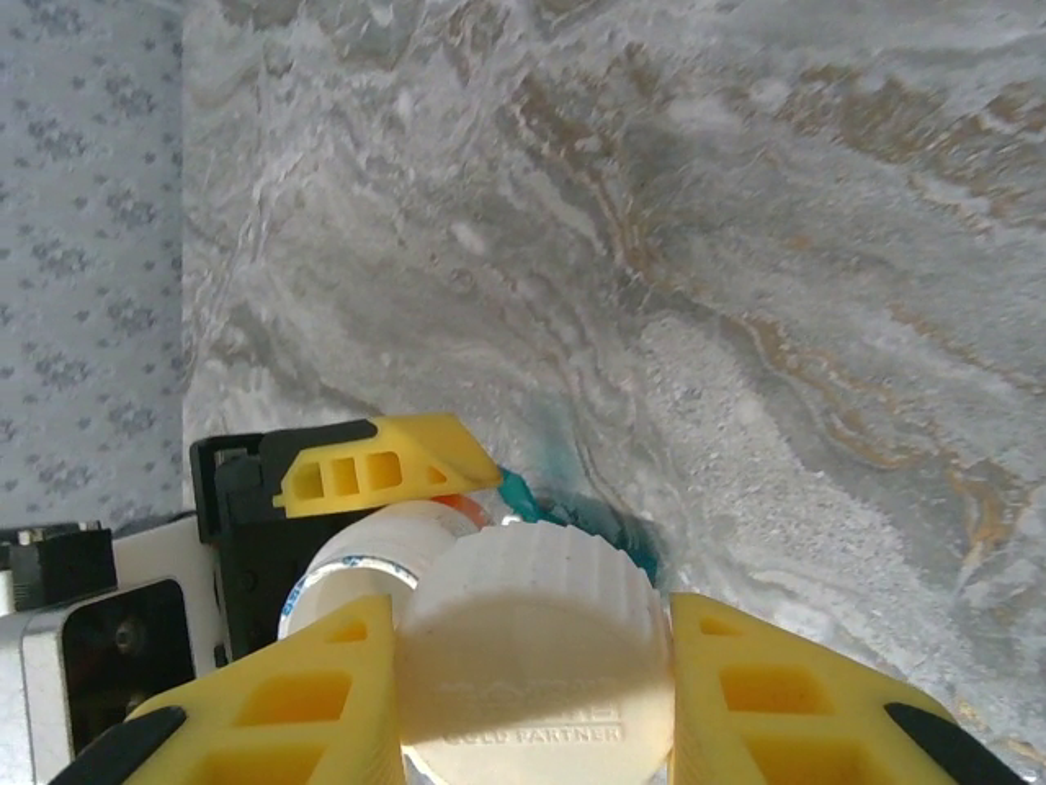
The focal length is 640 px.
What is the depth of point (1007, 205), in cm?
21.9
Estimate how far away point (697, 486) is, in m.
0.303
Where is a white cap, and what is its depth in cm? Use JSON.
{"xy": [535, 669], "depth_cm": 7.9}
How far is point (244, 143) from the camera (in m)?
0.569
